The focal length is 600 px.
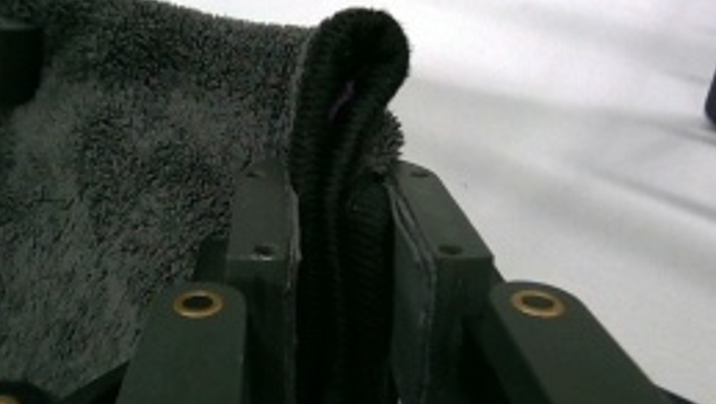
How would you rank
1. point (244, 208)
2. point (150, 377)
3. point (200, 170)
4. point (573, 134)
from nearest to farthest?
point (150, 377) → point (244, 208) → point (200, 170) → point (573, 134)

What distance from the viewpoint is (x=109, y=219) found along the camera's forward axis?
14.9 centimetres

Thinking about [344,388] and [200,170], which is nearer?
[344,388]

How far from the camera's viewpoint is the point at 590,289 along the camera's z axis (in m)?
0.152

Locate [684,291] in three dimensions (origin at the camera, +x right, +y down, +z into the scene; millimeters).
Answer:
(73, 20, 147)

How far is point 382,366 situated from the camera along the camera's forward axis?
3.73 inches

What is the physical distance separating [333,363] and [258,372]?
0.060 feet

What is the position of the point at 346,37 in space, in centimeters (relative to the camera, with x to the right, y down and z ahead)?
(-0.2, -2.7, 9.6)

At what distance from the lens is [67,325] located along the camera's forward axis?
0.468 ft

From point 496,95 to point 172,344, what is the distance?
0.147 m

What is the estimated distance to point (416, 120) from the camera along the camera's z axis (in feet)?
0.617

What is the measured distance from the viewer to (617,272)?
0.153m

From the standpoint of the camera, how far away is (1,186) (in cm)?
15.7

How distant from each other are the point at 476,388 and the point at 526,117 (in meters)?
0.121

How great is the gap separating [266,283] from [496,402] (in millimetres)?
29

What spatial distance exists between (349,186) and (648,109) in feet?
0.373

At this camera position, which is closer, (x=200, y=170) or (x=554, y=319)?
(x=554, y=319)

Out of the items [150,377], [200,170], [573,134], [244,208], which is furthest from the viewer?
[573,134]

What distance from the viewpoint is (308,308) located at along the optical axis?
92 millimetres

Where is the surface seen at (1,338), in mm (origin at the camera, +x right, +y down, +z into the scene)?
(-94, 37, 150)

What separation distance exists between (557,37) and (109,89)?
0.136 metres

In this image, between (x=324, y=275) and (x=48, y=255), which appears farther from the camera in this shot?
(x=48, y=255)

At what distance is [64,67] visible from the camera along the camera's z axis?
6.10 inches
